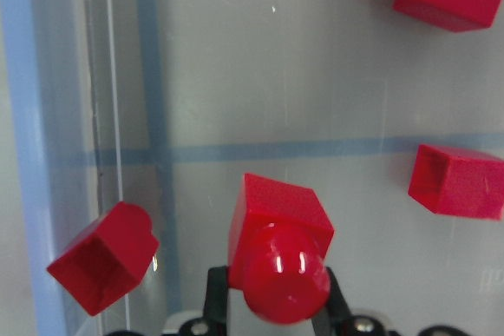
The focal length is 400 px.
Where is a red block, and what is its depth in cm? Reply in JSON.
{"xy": [103, 263], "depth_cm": 19.0}
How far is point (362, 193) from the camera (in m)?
0.236
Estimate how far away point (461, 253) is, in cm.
24.6
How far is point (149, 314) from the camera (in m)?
0.248
